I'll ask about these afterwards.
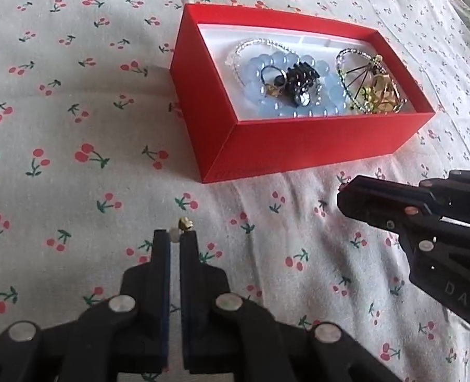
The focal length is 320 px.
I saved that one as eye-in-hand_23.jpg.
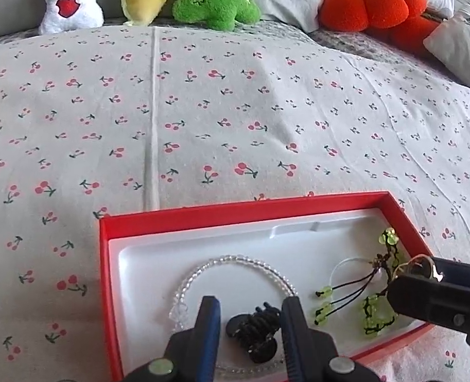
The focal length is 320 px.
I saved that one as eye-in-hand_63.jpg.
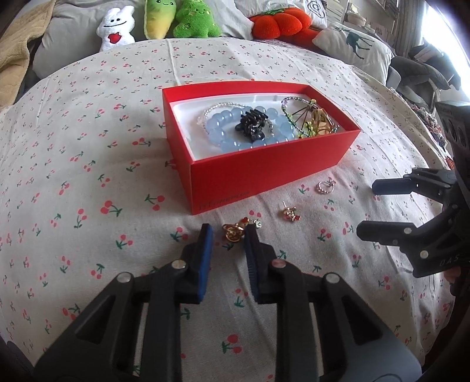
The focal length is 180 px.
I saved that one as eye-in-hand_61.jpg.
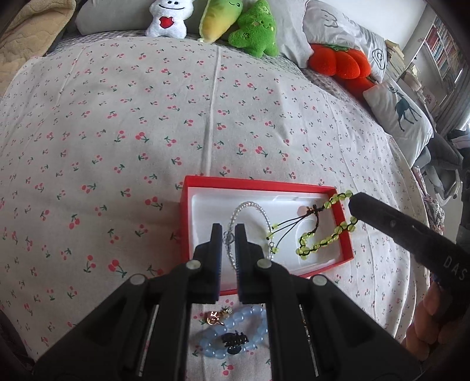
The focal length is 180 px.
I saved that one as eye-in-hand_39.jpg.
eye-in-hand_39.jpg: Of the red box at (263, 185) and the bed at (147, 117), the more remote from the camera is the bed.
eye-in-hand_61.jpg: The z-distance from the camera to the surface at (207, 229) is eleven centimetres.
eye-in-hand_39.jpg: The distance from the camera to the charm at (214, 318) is fourteen centimetres.
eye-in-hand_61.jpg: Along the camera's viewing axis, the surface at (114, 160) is fourteen centimetres out.
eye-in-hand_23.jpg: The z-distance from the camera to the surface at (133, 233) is fifteen centimetres.
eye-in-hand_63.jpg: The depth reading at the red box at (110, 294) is twelve centimetres.
